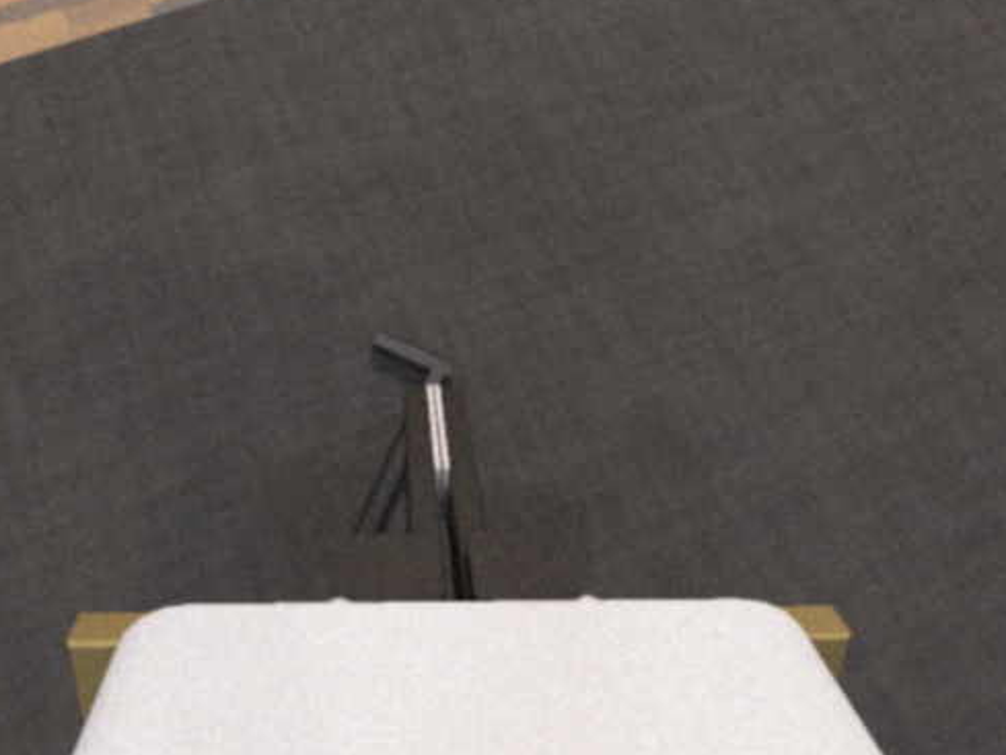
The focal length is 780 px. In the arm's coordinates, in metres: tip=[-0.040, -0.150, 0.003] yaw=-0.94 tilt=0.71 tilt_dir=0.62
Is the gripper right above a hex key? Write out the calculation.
Hex key: at (393, 459)
Spot straight below the gripper: (421, 443)
Gap right in the image ≈ -0.009 m
Gap up in the image ≈ -0.005 m
Image right, in the arm's axes = (cos(yaw), sin(yaw)) = (cos(-0.94), sin(-0.94)) = (0.590, -0.808)
Image up, in the arm's axes = (-sin(yaw), cos(yaw)) = (0.808, 0.590)
Move = gap right · image right + gap up · image up = -0.009 · (0.590, -0.808) + (-0.005) · (0.808, 0.590) = (-0.009, 0.004) m
Goal = tip + move = (-0.040, -0.150) + (-0.009, 0.004) = (-0.049, -0.146) m
Length of the move = √((-0.009)² + 0.004²) = 0.010 m
Lined up (within 0.02 m)? 0.010 < 0.02, so yes
